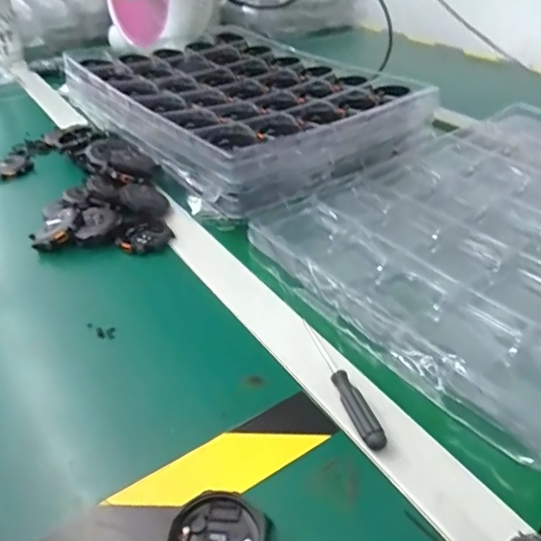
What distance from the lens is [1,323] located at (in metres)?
1.099

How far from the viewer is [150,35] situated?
1.270 meters

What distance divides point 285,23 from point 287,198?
3.075 ft

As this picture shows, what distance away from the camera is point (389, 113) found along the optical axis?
598mm

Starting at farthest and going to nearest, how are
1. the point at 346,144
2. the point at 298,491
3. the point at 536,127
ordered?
1. the point at 536,127
2. the point at 346,144
3. the point at 298,491

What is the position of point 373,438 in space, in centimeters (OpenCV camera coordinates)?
(6.0, 9.8, 29.9)

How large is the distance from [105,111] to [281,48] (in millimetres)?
319

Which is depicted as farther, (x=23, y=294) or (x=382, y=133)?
(x=23, y=294)

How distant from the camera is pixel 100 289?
1083mm

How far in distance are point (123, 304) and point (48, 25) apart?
0.644 metres

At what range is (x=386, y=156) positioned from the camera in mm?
605

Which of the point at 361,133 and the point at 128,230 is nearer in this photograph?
the point at 128,230

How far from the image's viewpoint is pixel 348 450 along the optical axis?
0.306 meters

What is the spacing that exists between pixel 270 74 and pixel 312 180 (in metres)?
0.287

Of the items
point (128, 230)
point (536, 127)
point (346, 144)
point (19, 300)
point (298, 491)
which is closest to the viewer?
point (298, 491)

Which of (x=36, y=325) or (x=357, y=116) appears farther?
(x=36, y=325)

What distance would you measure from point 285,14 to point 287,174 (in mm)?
929

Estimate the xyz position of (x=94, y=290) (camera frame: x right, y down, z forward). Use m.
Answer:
(-0.369, 0.042, 1.077)

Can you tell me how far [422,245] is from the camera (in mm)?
466

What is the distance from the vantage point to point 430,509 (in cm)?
28.2

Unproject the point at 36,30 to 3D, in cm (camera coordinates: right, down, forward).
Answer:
(-53.0, -54.4, 115.9)

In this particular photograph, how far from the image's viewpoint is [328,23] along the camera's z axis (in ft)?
4.443

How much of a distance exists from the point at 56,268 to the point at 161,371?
0.356 metres
